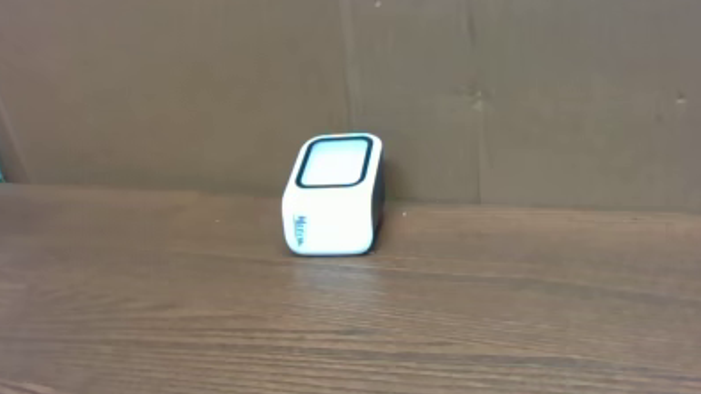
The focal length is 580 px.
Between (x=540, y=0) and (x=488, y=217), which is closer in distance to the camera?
(x=540, y=0)

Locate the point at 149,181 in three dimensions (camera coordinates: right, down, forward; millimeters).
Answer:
(-296, -21, 880)

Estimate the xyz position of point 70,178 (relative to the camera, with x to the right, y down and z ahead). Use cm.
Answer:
(-45.4, -2.9, 97.0)

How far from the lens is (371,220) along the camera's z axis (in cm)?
54.7

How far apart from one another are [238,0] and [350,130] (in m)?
0.196

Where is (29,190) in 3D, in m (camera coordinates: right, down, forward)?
(-0.489, -0.008, 0.913)

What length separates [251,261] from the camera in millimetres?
580

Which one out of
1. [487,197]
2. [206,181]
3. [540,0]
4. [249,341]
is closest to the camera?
[249,341]

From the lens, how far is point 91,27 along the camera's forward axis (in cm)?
81.0

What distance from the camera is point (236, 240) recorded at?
63.7 centimetres

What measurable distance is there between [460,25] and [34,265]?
519mm

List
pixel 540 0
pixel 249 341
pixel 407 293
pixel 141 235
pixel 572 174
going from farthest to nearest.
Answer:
pixel 141 235
pixel 572 174
pixel 540 0
pixel 407 293
pixel 249 341

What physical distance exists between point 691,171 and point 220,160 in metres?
0.567

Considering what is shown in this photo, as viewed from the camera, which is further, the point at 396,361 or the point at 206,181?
the point at 206,181

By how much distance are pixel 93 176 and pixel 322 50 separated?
485mm

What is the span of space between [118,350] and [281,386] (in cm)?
15.4

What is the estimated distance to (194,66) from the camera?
75.4 centimetres

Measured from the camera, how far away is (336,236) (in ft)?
1.826

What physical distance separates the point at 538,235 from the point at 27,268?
54.0 cm

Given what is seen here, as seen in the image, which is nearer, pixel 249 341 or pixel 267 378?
pixel 267 378

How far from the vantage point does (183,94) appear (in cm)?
78.1

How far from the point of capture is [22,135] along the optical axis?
3.231 feet

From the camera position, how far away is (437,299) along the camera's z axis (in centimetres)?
46.9
